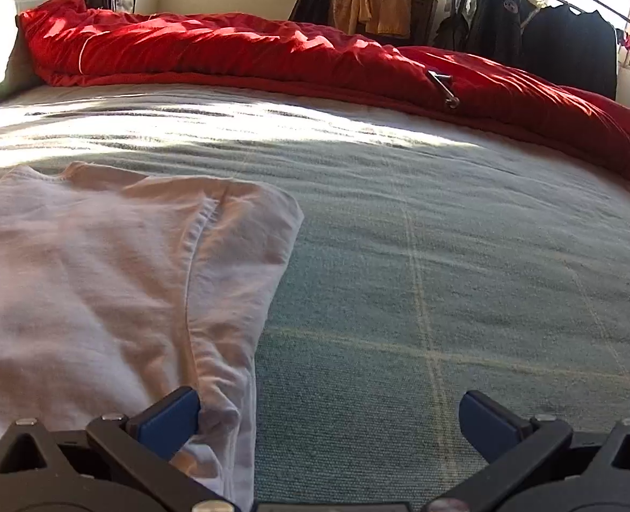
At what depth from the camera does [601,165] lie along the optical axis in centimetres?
80.4

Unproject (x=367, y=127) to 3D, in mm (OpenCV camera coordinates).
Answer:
(79, -200, 595)

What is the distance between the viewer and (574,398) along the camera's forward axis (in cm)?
18.7

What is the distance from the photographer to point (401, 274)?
26.6cm

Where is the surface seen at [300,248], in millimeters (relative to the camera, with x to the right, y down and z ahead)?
(-10, -5, 273)

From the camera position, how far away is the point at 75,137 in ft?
1.374

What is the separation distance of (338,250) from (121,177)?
0.598ft

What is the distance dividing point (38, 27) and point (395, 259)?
101.2cm

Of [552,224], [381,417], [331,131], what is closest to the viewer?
[381,417]

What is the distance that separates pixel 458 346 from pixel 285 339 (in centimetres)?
9.8

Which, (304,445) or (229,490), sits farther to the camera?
(304,445)

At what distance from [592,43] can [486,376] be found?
2.071 m

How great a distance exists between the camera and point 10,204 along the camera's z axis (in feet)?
0.759

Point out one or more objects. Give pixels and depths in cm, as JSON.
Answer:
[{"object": "folded white garment", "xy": [82, 280], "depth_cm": 18.2}, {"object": "green bedspread", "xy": [470, 268], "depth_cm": 28.7}]

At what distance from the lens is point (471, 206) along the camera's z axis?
39.4 cm

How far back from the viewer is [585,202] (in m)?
0.518

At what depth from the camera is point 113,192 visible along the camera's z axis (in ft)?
0.889

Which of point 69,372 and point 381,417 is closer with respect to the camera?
point 69,372
